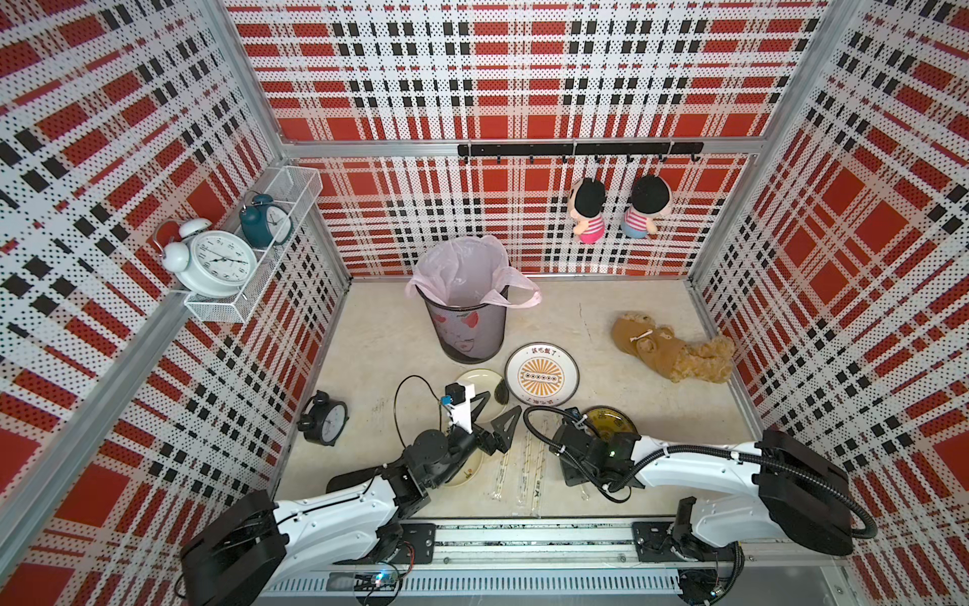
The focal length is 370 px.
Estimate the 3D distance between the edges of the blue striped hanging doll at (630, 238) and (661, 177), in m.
0.167
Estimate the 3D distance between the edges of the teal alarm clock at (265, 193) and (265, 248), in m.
0.117
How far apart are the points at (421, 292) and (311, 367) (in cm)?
48.9
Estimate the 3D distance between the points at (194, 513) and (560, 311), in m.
0.962
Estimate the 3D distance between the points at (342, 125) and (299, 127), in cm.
10.3
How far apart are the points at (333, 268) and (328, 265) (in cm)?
1.9
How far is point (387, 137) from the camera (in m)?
0.908
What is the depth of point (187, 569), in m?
0.435
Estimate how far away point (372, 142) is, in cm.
91.2
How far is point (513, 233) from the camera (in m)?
1.171
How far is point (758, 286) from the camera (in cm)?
97.9
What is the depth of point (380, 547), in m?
0.643
